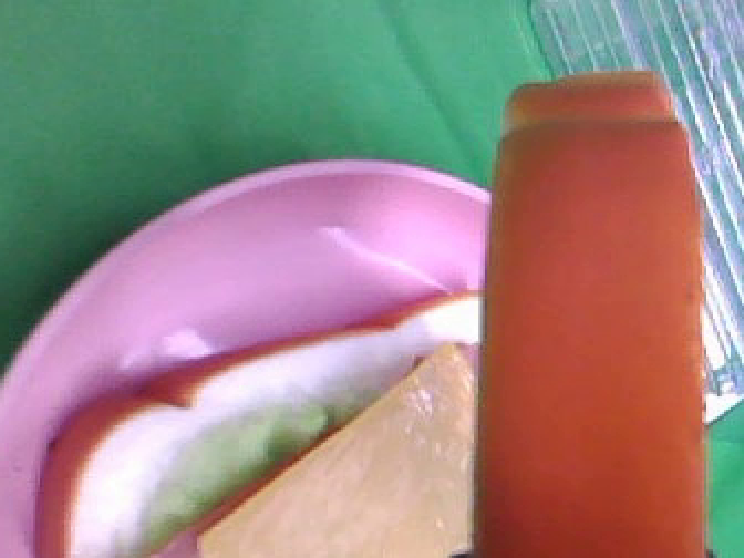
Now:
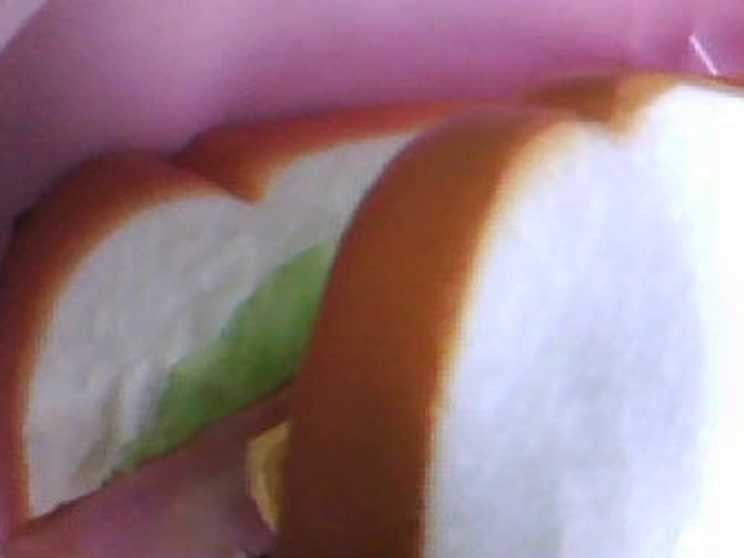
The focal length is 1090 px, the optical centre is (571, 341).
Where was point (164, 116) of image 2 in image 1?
[126, 373]
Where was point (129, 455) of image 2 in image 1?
out of view
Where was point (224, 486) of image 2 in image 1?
out of view
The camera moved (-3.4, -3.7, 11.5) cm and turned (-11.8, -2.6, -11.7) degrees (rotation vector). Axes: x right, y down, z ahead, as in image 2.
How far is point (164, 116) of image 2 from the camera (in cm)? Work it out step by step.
In image 1: (126, 373)
Lens distortion: small
With the camera's turn undone = (126, 373) rotated by (11.8, 2.6, 11.7) degrees = (199, 62)
Shift in y = 62 - 116 = -54 px
Pixels from centre = 62 - 341 = -279 px
Depth = (focal length * move down - pixels from centre * move ahead) / shift = (1090 * (-3.7) - (-279) * 11.5) / (-54) = (-4033 - (-3208.5)) / (-54) = -824.5 / (-54) = 15.3 cm
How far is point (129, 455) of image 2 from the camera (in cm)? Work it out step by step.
In image 1: out of view, so can't triangulate
Depth by eye ~ 14.2 cm
